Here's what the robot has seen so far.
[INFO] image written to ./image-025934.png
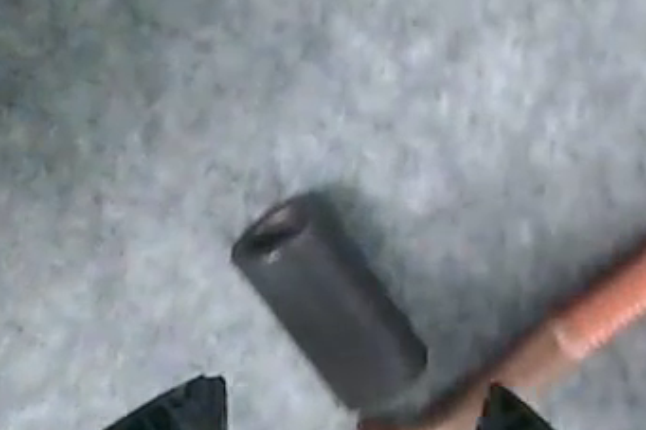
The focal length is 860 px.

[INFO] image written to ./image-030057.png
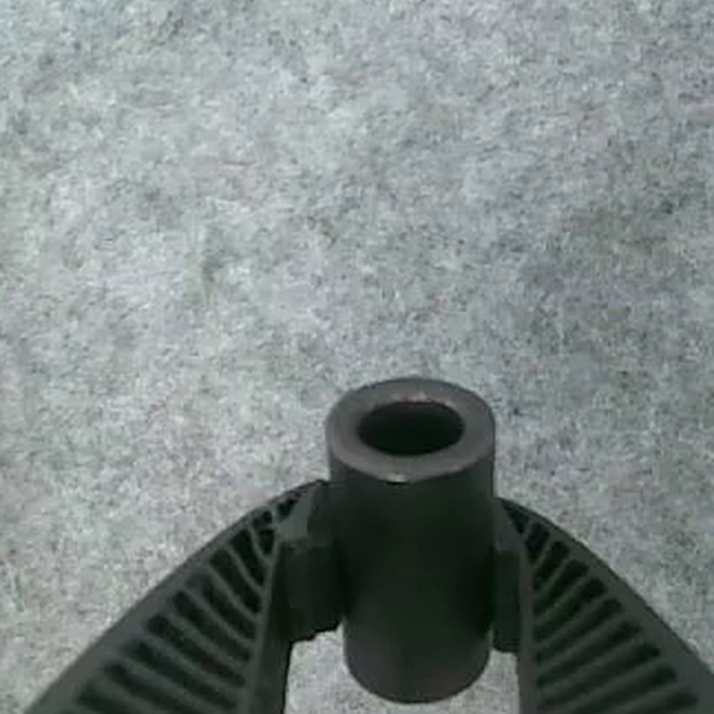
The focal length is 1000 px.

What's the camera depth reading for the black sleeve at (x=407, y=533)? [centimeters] 11.5
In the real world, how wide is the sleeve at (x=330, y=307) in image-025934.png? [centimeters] 1.8
